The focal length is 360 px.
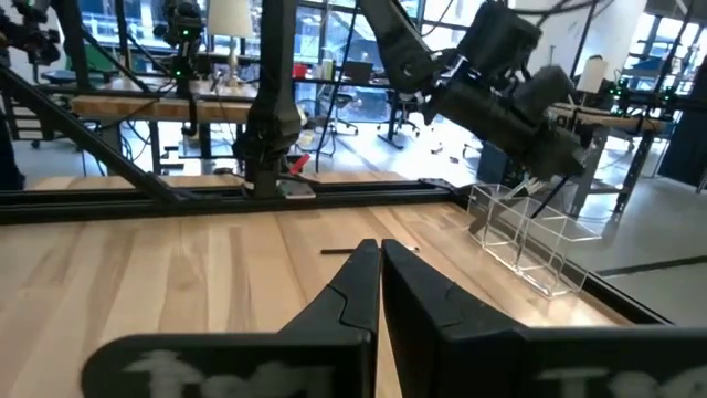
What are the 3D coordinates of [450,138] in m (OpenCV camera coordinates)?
(1.321, -0.763, 4.804)

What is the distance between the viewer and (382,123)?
4.96m

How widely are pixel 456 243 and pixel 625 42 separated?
15.582ft

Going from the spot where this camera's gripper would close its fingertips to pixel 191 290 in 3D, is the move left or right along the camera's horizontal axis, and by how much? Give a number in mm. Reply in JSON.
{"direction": "left", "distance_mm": 180}

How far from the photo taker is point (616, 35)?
387.1 cm

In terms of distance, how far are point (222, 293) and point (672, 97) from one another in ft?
12.66

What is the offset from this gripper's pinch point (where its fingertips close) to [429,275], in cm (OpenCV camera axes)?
(0.7, -0.1, -3.0)

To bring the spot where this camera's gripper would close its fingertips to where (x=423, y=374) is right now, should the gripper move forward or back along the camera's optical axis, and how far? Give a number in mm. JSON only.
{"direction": "back", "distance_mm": 41}

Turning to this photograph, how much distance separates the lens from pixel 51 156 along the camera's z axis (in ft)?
9.17

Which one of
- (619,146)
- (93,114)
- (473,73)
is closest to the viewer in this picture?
(473,73)

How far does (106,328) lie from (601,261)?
2.68 meters

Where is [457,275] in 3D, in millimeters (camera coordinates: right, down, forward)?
(136, 101, 457)

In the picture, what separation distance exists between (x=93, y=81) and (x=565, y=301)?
6.248 ft

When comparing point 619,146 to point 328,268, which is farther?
point 619,146

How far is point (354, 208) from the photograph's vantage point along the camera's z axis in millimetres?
625

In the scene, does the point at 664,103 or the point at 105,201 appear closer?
the point at 105,201

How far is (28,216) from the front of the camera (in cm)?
46.7

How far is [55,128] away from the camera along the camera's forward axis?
1.454 feet

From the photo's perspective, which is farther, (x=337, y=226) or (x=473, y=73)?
(x=337, y=226)

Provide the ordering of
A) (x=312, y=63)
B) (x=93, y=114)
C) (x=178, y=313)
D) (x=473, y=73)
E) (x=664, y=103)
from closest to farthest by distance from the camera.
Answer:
(x=178, y=313) < (x=473, y=73) < (x=93, y=114) < (x=664, y=103) < (x=312, y=63)

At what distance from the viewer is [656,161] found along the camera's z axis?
4267mm

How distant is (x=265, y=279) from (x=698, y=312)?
2.43 m

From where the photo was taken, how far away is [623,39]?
12.767 ft

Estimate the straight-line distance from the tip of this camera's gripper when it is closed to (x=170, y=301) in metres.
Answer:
0.33

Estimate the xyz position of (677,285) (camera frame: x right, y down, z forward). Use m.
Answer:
(1.893, 0.521, 2.063)

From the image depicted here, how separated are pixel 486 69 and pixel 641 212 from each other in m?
3.72

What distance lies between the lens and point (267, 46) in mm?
502
